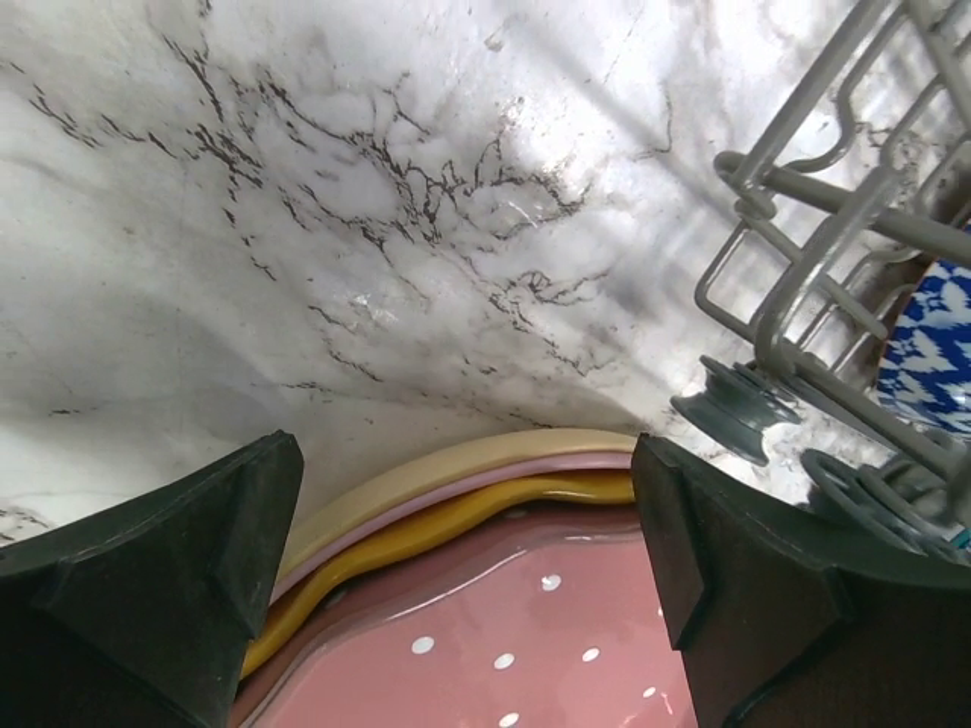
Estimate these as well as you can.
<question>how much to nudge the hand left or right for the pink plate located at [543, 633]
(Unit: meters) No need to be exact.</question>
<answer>0.02 meters right</answer>
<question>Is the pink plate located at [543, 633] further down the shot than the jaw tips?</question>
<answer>yes</answer>
